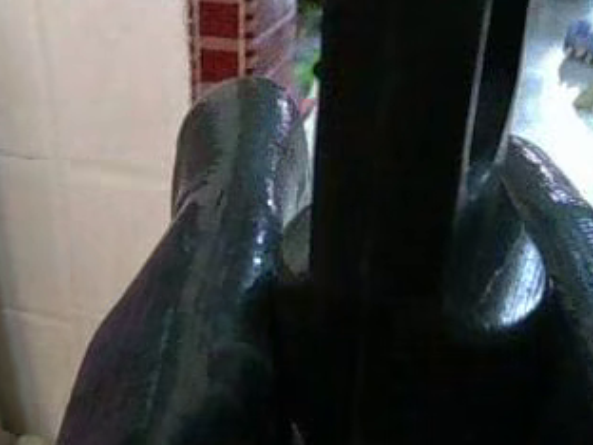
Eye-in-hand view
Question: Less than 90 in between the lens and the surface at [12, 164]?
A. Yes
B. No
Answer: A

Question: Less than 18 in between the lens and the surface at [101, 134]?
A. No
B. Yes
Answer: A

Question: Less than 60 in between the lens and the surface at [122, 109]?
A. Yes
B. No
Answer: A

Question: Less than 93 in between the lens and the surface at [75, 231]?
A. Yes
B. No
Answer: A

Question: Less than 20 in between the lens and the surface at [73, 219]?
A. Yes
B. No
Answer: B

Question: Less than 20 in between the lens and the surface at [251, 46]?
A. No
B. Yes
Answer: A

